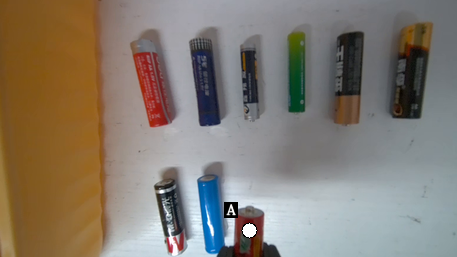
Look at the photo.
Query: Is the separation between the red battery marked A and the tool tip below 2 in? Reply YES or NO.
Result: YES
